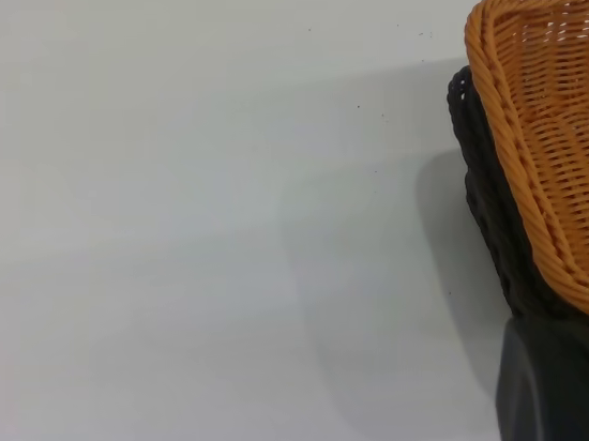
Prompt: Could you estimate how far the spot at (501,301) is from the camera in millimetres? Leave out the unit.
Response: 445

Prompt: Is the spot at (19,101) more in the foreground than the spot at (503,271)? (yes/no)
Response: no

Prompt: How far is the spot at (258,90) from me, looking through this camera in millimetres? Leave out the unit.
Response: 561

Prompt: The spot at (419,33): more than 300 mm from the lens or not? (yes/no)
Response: yes

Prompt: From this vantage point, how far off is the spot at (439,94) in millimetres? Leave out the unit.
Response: 546

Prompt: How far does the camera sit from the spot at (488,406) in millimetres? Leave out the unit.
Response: 409

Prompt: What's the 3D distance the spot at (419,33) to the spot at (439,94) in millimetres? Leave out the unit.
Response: 73

